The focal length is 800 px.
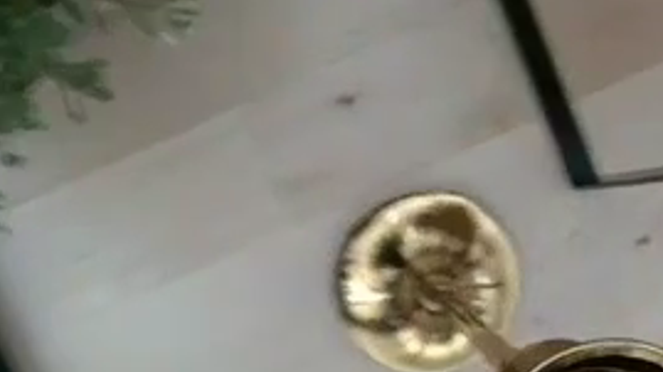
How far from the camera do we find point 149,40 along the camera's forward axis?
0.978 ft

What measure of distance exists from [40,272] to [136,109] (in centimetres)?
7.1

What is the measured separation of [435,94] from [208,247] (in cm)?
10.0

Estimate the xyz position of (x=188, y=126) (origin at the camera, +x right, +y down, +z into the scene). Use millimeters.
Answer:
(-50, -20, 298)

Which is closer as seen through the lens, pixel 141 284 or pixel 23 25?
pixel 23 25

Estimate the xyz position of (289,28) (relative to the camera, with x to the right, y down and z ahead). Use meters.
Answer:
(-0.014, -0.055, 0.293)

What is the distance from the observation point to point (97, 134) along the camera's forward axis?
0.988 feet

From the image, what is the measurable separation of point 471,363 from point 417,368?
0.02 metres

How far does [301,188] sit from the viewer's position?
296mm

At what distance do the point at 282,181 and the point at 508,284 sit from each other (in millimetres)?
91

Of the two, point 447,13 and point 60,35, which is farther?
point 447,13

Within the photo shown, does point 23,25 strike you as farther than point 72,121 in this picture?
No

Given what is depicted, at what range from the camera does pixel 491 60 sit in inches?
11.32

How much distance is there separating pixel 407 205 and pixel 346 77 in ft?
0.17

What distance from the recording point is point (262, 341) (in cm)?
30.0

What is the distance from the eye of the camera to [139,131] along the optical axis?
30.0cm

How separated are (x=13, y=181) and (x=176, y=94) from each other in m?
0.07

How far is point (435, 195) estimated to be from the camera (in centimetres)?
28.7

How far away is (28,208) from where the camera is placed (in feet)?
1.00

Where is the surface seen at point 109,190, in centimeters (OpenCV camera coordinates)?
(-8.0, 0.3, 30.2)

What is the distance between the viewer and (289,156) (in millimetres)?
295
